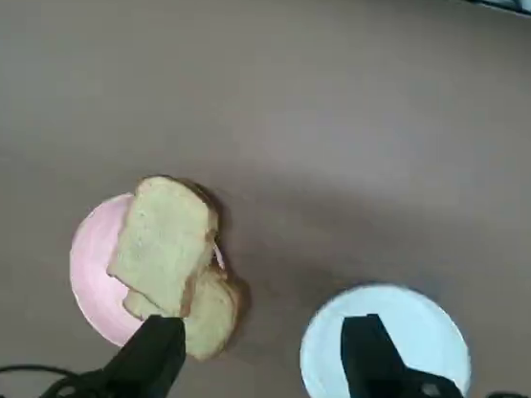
Would the bread slice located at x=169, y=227 be too wide for fingers opened to 22 cm?
Answer: No.
With the wrist camera held in place, toward which side should the bread slice be moved to centre it horizontally in the image?
Answer: Right.
quick one: in the image, would the bread slice go down or up to get to the pink plate located at x=99, y=294?
Answer: Down.
Left or right: in which direction does the pink plate located at x=99, y=294 need to move to be horizontally centred, with the camera kept still?
Answer: Right.
